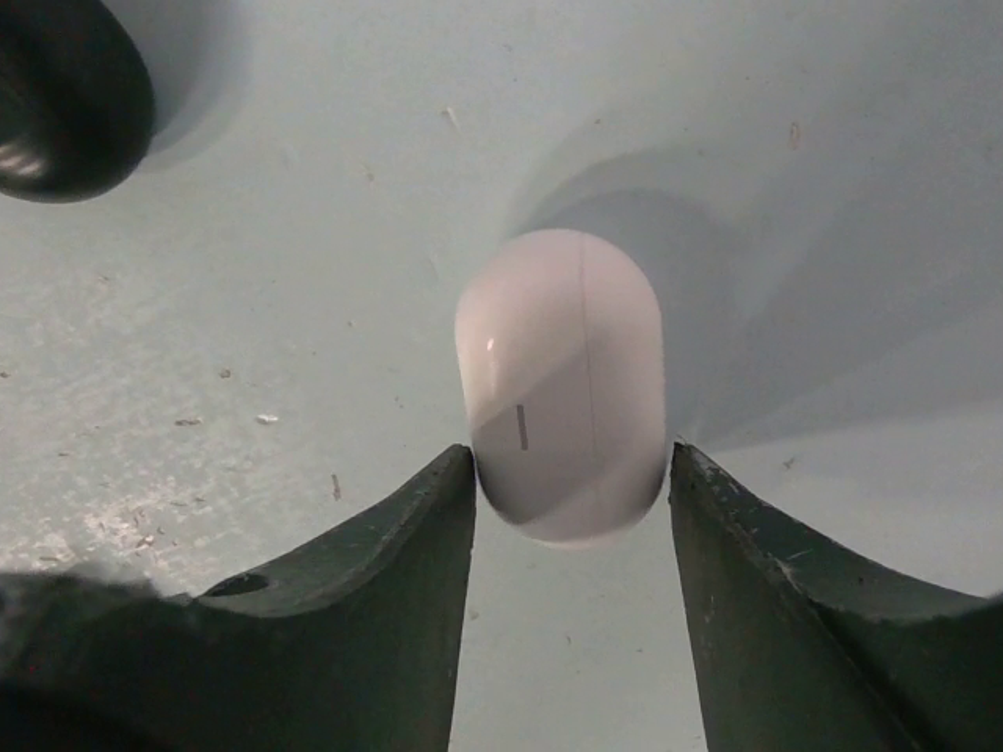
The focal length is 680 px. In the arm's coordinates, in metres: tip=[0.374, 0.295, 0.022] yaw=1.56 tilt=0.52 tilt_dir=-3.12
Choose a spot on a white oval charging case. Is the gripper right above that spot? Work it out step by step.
White oval charging case: pixel (557, 321)
Where the gripper would land: (572, 455)
Gap right in the image ≈ -0.002 m
Gap up in the image ≈ 0.036 m
Image right, in the arm's axes = (cos(yaw), sin(yaw)) = (cos(1.56), sin(1.56)) = (0.011, 1.000)
Image up, in the arm's axes = (-sin(yaw), cos(yaw)) = (-1.000, 0.011)
Move = gap right × image right + gap up × image up = -0.002 × (0.011, 1.000) + 0.036 × (-1.000, 0.011) = (-0.036, -0.002) m
Goal = tip + move = (0.374, 0.295) + (-0.036, -0.002) = (0.338, 0.293) m
Distance to move = √((-0.036)² + (-0.002)²) = 0.036 m
Lined up (within 0.02 m)? 0.036 ≥ 0.02, so no
